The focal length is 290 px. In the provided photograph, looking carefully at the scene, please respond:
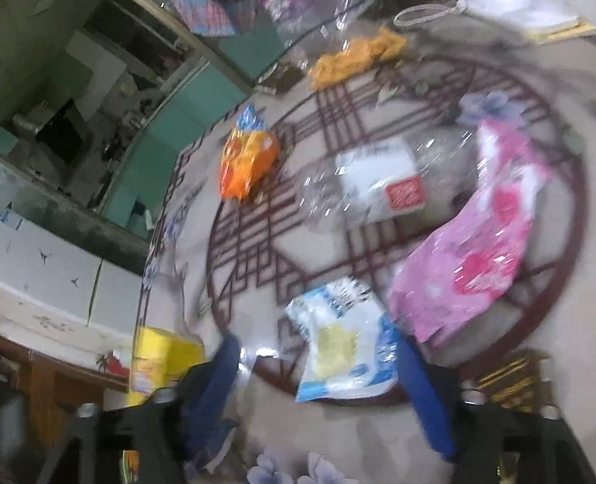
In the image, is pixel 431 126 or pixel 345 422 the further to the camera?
pixel 431 126

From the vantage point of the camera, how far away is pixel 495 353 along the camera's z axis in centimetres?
13.2

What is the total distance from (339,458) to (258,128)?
0.36 meters

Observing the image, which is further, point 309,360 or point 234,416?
point 234,416

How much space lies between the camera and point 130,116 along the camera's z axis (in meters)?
2.56

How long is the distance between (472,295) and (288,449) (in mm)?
178

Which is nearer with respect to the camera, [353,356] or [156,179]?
[353,356]

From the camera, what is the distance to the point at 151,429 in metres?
0.06

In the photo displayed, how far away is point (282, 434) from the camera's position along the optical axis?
0.19 meters

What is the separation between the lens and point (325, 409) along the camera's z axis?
0.601ft

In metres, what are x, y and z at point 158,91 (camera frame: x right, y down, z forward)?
(-1.570, -1.716, 2.594)

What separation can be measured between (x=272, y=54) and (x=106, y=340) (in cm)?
188.7

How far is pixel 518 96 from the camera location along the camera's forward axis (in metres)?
0.19

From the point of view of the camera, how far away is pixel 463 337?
0.15 metres

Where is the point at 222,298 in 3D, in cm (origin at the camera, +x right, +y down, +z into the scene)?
(-8.7, 6.3, 31.4)

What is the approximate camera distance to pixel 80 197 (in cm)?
202.8

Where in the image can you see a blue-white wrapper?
(346, 342)

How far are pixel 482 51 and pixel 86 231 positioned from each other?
2126mm
